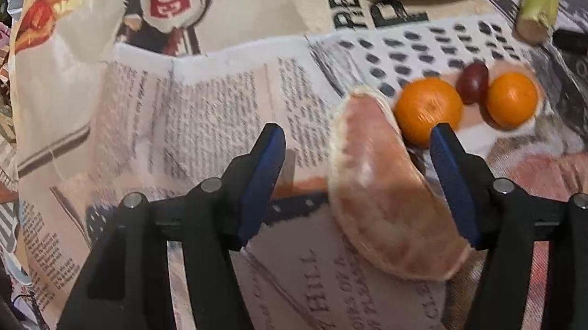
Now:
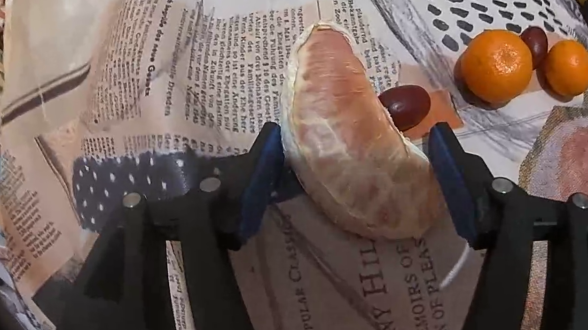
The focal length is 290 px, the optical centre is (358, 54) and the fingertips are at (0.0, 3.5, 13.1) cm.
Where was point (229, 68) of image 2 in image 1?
[197, 129]
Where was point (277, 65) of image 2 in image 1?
[234, 123]
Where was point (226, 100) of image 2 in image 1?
[196, 156]
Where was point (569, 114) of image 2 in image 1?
[515, 144]
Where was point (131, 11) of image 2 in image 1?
[115, 87]
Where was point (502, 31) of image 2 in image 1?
[433, 77]
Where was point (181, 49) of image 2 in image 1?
[158, 117]
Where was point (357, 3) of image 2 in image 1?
[300, 62]
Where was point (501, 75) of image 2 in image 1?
[424, 123]
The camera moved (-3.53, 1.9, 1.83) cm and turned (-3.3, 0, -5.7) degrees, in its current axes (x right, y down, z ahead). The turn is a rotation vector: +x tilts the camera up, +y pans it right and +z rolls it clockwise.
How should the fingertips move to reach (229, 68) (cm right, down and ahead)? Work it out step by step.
In image 1: (197, 129)
Lens distortion: too large to triangulate
Estimated depth ≈ 13.0 cm
Right of the camera ≈ -6.3 cm
Down from the camera ≈ 0.7 cm
Offset = (right, down, depth) − fingertips = (-6.3, 0.7, 13.0) − (0.0, 3.5, 13.1) = (-6.3, -2.8, -0.1) cm
Between the fingers? no
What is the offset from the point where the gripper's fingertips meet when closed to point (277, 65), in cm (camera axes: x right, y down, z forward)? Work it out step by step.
In image 1: (234, 123)
Lens distortion: too large to triangulate
Estimated depth ≈ 13.7 cm
Right of the camera ≈ -4.0 cm
Down from the camera ≈ 0.5 cm
Offset = (right, down, depth) − fingertips = (-4.0, 0.5, 13.7) − (0.0, 3.5, 13.1) = (-4.0, -3.0, 0.6) cm
Between the fingers? no
